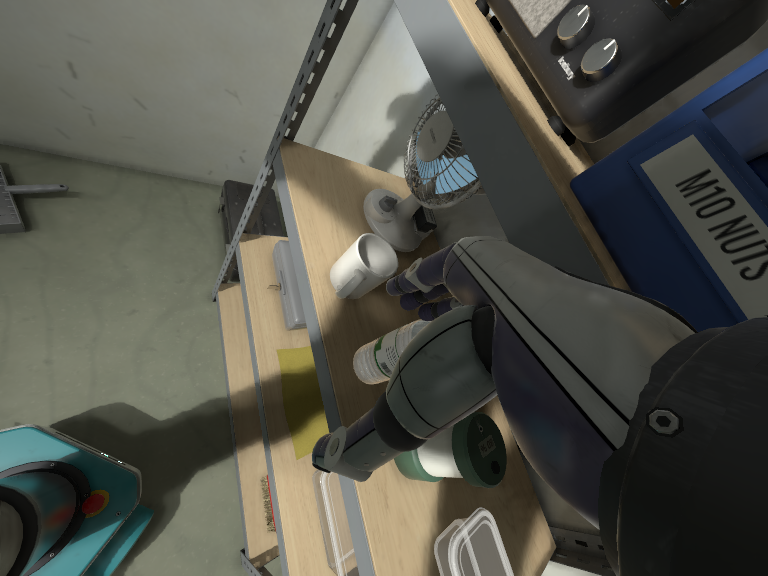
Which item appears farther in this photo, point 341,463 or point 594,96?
point 594,96

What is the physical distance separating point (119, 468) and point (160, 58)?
3.631ft

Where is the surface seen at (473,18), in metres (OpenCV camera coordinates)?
(0.091, -0.273, 0.279)

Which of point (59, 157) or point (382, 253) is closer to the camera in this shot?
point (382, 253)

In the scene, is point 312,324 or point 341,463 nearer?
point 341,463

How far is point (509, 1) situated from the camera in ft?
1.028

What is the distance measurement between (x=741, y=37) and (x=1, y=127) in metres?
1.643

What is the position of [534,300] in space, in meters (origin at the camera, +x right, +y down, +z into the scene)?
(0.037, 0.003, 0.068)

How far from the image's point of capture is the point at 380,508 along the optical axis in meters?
0.370

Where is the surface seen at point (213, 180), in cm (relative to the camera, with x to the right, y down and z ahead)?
(-78.6, -49.6, 127.1)

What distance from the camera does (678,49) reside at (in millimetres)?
225

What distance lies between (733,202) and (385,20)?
1.109m

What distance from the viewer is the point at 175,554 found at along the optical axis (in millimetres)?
768

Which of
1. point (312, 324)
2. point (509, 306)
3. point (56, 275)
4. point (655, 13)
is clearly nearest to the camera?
point (509, 306)

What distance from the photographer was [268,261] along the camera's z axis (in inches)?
31.64

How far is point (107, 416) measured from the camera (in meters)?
0.796

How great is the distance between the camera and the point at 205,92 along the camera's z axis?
930 millimetres

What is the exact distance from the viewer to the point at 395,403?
0.092m

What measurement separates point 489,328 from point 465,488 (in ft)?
1.703

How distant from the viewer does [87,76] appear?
2.642 ft

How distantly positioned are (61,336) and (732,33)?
4.593 ft

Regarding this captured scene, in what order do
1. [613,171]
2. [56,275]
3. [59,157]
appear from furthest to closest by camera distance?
[59,157] > [56,275] > [613,171]

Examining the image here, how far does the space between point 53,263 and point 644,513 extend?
135.0 cm
